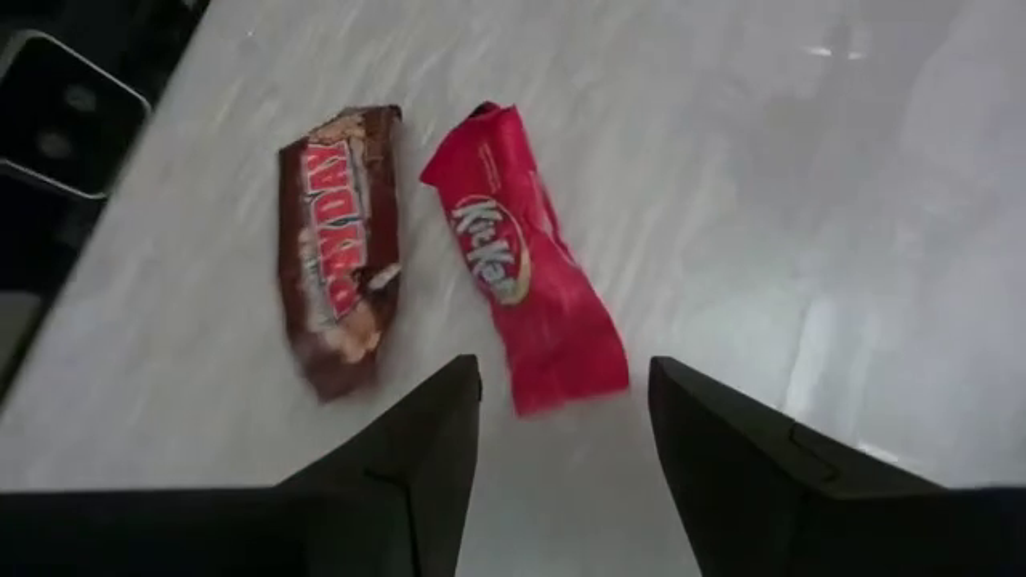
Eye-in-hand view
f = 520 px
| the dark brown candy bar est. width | 3.1 cm |
